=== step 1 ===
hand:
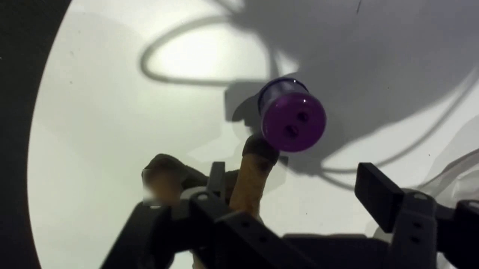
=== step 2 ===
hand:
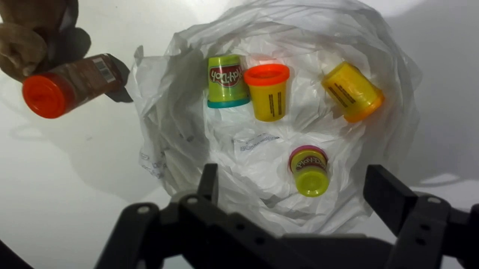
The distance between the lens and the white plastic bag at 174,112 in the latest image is 35.0 centimetres.
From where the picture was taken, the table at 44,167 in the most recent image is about 43.5 centimetres away.
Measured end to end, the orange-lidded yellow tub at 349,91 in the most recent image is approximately 6.3 centimetres.
